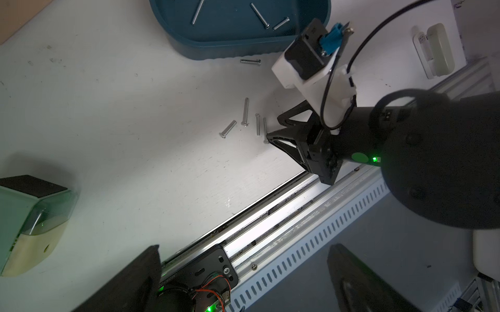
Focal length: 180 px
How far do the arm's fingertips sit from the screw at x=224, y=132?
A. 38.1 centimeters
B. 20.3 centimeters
B.
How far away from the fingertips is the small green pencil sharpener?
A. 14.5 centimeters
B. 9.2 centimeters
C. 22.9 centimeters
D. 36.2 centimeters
C.
